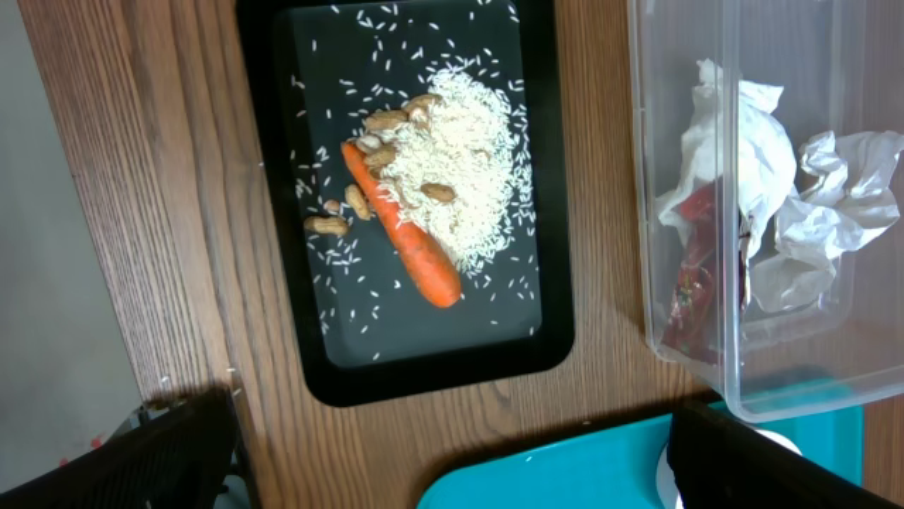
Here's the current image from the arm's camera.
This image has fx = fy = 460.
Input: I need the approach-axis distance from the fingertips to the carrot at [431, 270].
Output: 20.4 cm
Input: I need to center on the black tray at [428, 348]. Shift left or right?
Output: left
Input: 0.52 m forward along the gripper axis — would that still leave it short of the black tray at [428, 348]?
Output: no
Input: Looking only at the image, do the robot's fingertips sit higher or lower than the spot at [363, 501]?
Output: higher
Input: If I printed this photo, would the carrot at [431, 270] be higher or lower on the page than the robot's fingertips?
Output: higher
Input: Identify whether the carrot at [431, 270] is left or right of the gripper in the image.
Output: left
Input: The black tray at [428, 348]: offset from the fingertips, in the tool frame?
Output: 1.9 cm to the left, 14.2 cm down, 20.9 cm forward
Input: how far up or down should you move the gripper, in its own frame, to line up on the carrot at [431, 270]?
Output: 7.4 cm down
